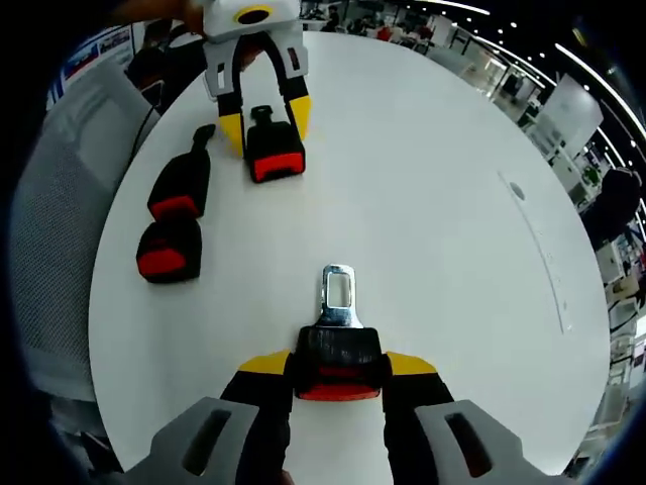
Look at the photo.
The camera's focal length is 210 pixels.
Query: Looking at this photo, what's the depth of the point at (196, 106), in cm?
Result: 25.8 centimeters.
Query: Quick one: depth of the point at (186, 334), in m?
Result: About 0.128 meters from the camera.
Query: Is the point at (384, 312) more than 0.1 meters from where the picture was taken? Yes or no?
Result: yes
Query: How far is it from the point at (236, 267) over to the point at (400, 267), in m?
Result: I'd say 0.135 meters.
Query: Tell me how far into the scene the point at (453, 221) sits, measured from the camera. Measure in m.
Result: The depth is 0.212 meters.
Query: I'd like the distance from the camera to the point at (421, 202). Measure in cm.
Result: That's 21.5 centimeters.
